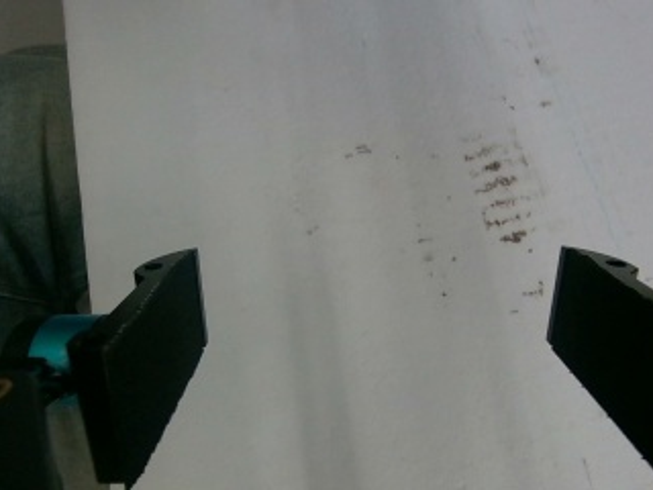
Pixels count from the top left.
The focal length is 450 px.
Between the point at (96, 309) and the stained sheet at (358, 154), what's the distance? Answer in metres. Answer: 0.171 m
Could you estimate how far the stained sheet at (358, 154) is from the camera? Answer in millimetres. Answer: The stained sheet at (358, 154) sits about 269 mm away.
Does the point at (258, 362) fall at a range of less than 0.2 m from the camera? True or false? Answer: False.
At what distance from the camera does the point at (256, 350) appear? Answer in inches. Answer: About 9.3 in from the camera.
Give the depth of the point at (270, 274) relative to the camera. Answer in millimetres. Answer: Its depth is about 248 mm.
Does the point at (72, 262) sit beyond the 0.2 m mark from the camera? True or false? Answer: True.
